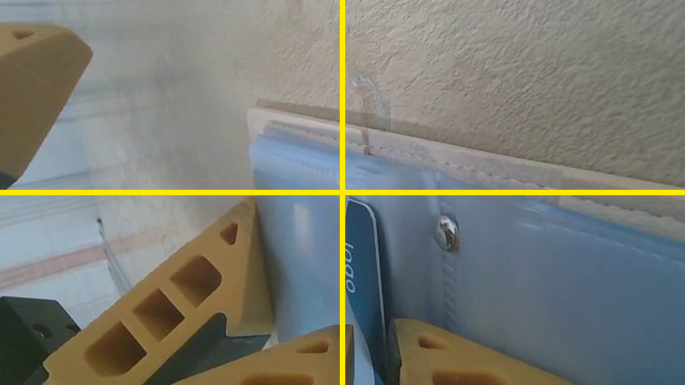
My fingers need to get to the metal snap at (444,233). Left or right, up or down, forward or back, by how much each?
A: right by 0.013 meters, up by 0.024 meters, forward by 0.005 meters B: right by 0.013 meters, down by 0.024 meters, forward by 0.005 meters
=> A
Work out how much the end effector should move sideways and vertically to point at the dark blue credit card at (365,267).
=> left by 0.002 meters, up by 0.011 meters
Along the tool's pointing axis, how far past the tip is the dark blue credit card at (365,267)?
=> 0.011 meters
